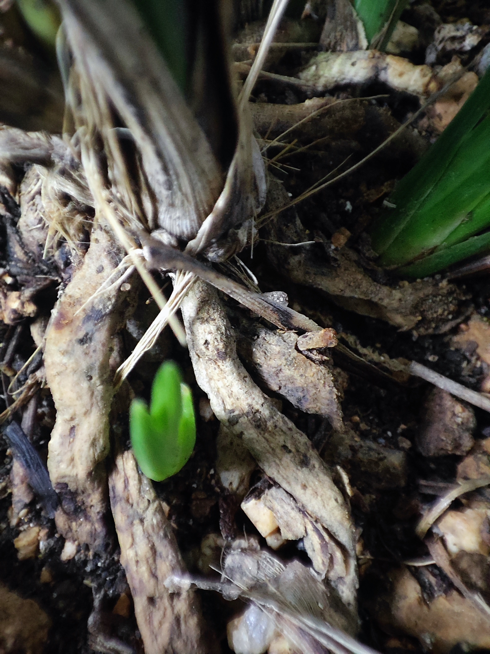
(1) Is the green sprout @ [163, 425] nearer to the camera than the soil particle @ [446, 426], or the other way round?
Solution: the green sprout
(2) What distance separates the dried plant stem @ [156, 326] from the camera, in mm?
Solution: 84 millimeters
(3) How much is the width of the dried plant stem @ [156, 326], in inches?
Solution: 0.1 inches
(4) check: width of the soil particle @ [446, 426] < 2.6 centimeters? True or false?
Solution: true
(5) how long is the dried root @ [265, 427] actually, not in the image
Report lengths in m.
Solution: 0.071 meters
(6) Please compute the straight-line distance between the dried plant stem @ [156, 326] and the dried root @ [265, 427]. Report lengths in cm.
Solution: 3.0 centimeters
